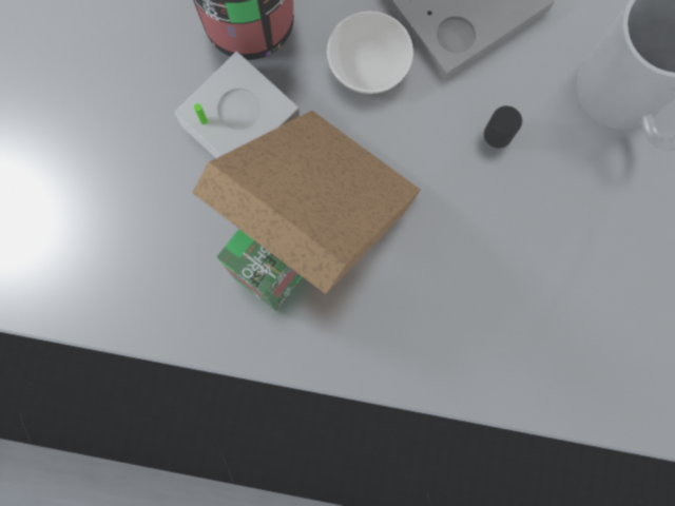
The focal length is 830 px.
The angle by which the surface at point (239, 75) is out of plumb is 90°.
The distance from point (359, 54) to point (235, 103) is 11.6 centimeters.
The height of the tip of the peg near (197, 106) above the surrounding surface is 3.2 centimeters.
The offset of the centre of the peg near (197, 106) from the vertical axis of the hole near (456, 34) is 21.5 centimeters.
